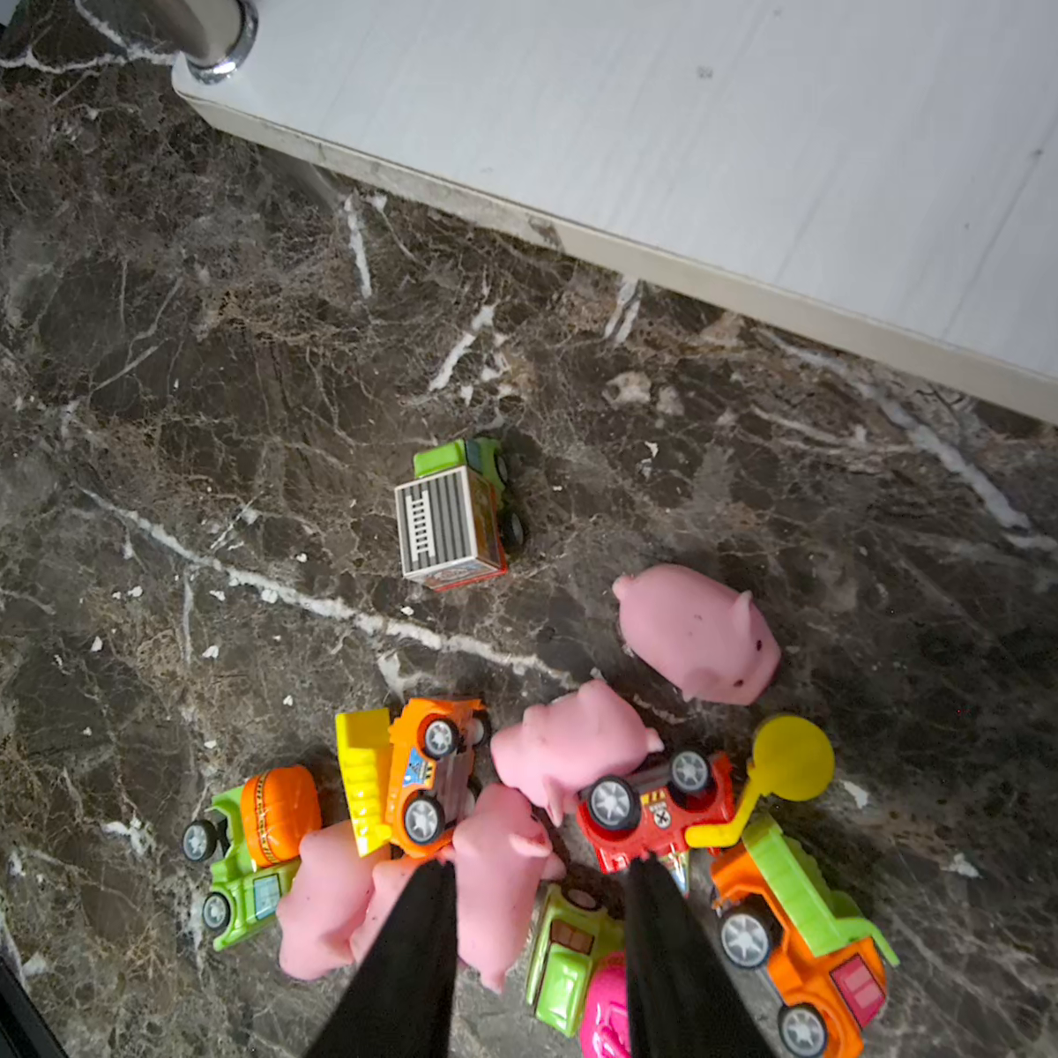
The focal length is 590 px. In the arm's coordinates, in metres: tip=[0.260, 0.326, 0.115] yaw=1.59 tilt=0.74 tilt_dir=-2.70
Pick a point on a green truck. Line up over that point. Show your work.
Green truck: at (459, 517)
Going straight down, the gripper lands at: (629, 797)
Gap right in the image: about -0.048 m
Gap up in the image: about 0.074 m
Image right, in the arm's axes = (cos(yaw), sin(yaw)) = (cos(1.59), sin(1.59)) = (-0.019, 1.000)
Image up, in the arm's axes = (-sin(yaw), cos(yaw)) = (-1.000, -0.019)
Move = gap right * image right + gap up * image up = -0.048 * (-0.019, 1.000) + 0.074 * (-1.000, -0.019) = (-0.073, -0.049) m
Target = tip + move = (0.260, 0.326) + (-0.073, -0.049) = (0.187, 0.277) m
Length of the move = sqrt((-0.073)^2 + (-0.049)^2) = 0.088 m
Lined up before the move (within 0.02 m)? 0.088 >= 0.02, so no
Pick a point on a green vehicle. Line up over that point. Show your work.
Green vehicle: at (562, 961)
Going straight down, the gripper lands at: (629, 797)
Gap right in the image: about -0.020 m
Gap up in the image: about -0.041 m
Image right, in the arm's axes = (cos(yaw), sin(yaw)) = (cos(1.59), sin(1.59)) = (-0.019, 1.000)
Image up, in the arm's axes = (-sin(yaw), cos(yaw)) = (-1.000, -0.019)
Move = gap right * image right + gap up * image up = -0.020 * (-0.019, 1.000) + (-0.041) * (-1.000, -0.019) = (0.041, -0.019) m
Target = tip + move = (0.260, 0.326) + (0.041, -0.019) = (0.301, 0.307) m
Length of the move = sqrt(0.041^2 + (-0.019)^2) = 0.045 m
Lined up before the move (within 0.02 m)? 0.045 >= 0.02, so no
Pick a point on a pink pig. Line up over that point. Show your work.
Pink pig: at (500, 879)
Going straight down, the gripper lands at: (629, 797)
Gap right in the image: about -0.037 m
Gap up in the image: about -0.022 m
Image right, in the arm's axes = (cos(yaw), sin(yaw)) = (cos(1.59), sin(1.59)) = (-0.019, 1.000)
Image up, in the arm's axes = (-sin(yaw), cos(yaw)) = (-1.000, -0.019)
Move = gap right * image right + gap up * image up = -0.037 * (-0.019, 1.000) + (-0.022) * (-1.000, -0.019) = (0.023, -0.037) m
Target = tip + move = (0.260, 0.326) + (0.023, -0.037) = (0.283, 0.289) m
Length of the move = sqrt(0.023^2 + (-0.037)^2) = 0.044 m
Lined up before the move (within 0.02 m)? 0.044 >= 0.02, so no
